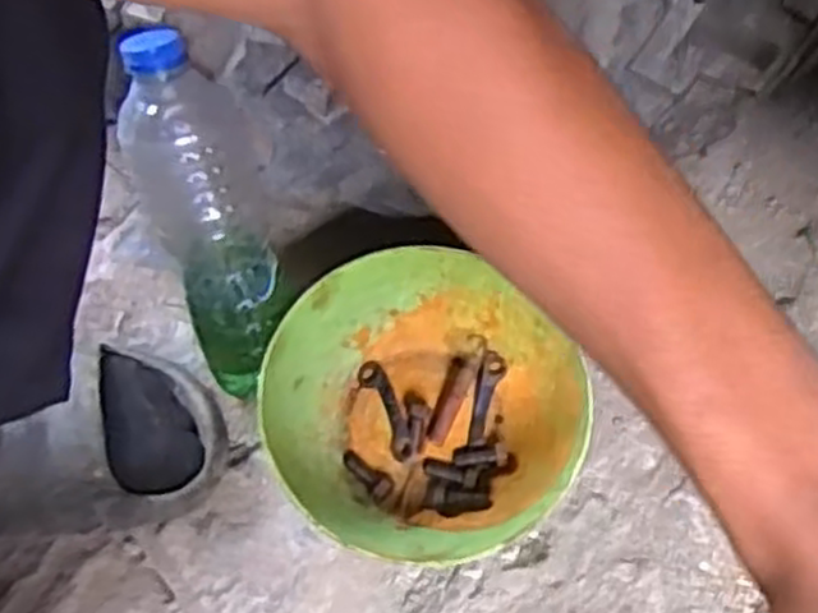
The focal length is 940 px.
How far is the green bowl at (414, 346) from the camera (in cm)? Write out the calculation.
Edge pixels: (257, 404), (592, 404)
Actual size ≈ 21.0 cm
Size in the image = 592 - 257 = 335 px
Distance from the camera = focal length × actual size / size in the image = 940 × 21.0 / 335 = 58.9 cm
